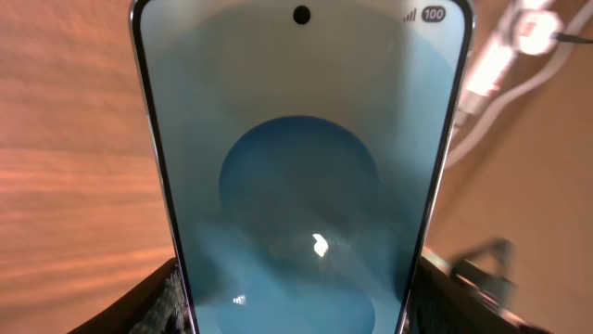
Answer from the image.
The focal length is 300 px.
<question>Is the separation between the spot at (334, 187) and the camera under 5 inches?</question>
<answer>yep</answer>
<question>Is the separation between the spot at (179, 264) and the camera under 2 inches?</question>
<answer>nope</answer>
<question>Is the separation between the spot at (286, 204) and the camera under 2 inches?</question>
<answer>nope</answer>
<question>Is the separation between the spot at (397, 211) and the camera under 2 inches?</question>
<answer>nope</answer>
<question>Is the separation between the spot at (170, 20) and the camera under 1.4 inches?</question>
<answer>nope</answer>
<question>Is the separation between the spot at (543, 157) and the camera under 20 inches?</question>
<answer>nope</answer>
